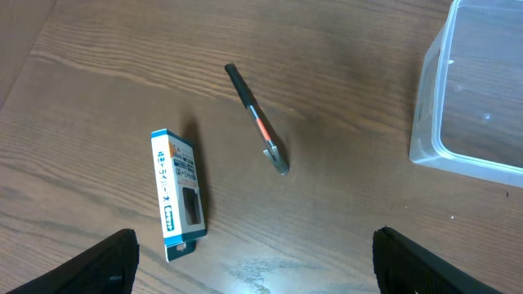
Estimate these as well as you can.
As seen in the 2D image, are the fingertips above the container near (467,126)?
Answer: no
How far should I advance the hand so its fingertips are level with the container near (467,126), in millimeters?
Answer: about 249 mm
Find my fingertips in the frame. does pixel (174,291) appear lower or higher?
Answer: lower
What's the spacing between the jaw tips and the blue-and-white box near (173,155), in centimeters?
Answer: about 24.5 cm
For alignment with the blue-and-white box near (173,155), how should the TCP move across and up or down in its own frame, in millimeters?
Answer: 106 mm left, 75 mm down
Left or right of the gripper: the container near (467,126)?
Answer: right
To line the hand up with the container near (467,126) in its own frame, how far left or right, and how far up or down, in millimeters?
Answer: 266 mm right, 53 mm down
